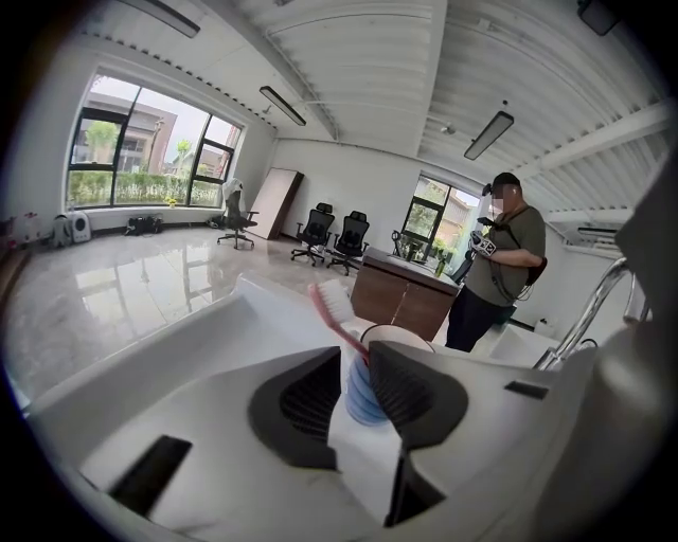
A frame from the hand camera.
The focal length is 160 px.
- range to the point at 302,253: 263 centimeters
- camera range gap the point at 265,220 over the point at 350,123: 77 centimeters
- the point at 461,149 distance from viewpoint: 192 centimeters
- range to the point at 241,193: 194 centimeters
- lens-to-point at 375,202 distance: 308 centimeters
- distance camera to the point at 252,251: 228 centimeters
- 3D distance between the point at 461,149 and the point at 265,220: 387 centimeters
